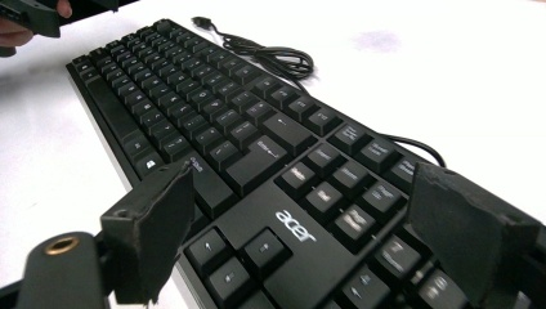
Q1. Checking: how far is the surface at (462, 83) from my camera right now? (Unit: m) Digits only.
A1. 0.208

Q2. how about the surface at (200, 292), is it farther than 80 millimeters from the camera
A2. yes

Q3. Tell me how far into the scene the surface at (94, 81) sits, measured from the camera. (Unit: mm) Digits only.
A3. 261

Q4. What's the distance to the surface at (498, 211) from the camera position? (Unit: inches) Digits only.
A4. 2.4

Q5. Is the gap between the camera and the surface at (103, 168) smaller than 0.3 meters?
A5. yes

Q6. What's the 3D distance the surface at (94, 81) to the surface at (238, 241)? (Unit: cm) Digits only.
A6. 22.6

